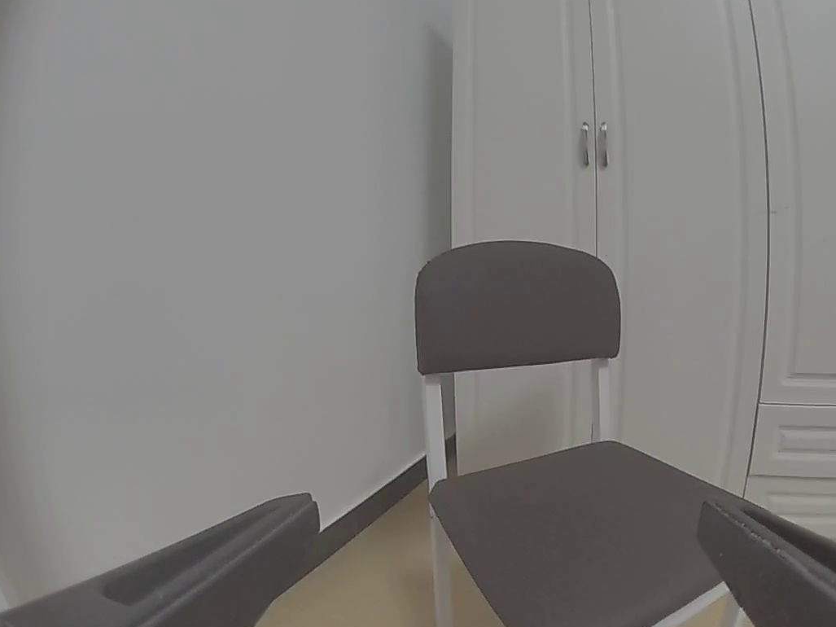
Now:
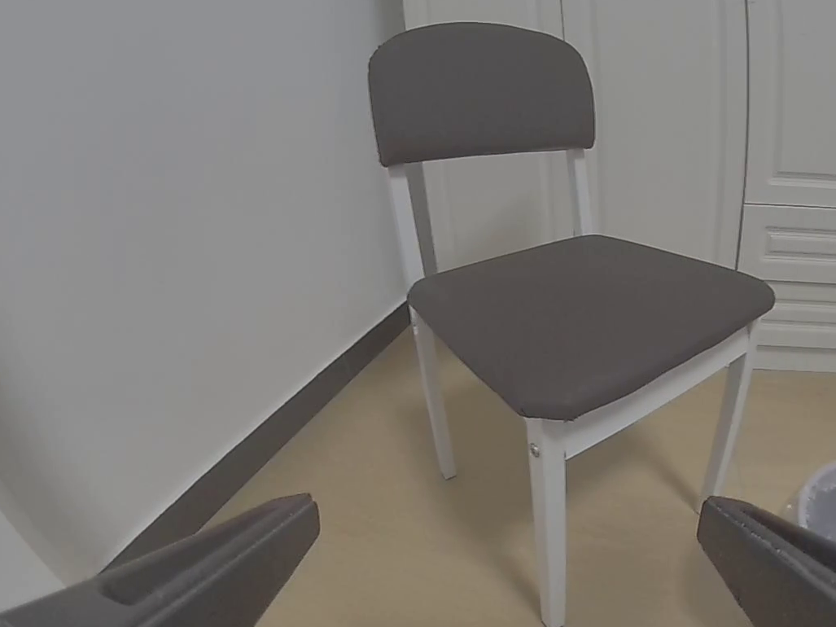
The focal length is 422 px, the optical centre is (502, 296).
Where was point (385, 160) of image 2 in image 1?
[422, 370]
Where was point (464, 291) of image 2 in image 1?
[483, 508]
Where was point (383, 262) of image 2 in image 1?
[403, 431]
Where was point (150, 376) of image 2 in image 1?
[169, 515]
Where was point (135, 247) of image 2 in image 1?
[175, 394]
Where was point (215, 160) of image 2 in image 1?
[261, 321]
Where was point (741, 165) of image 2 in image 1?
[758, 368]
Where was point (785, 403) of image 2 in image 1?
hidden
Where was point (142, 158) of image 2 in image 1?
[195, 312]
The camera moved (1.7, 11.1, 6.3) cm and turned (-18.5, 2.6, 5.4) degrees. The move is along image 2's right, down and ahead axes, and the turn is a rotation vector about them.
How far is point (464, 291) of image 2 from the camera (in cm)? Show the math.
Match in image 1: (483, 508)
Lens distortion: too large to triangulate
Depth ≈ 54.8 cm
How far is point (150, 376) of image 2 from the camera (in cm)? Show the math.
Match in image 1: (169, 515)
Lens distortion: too large to triangulate
Depth ≈ 61.2 cm
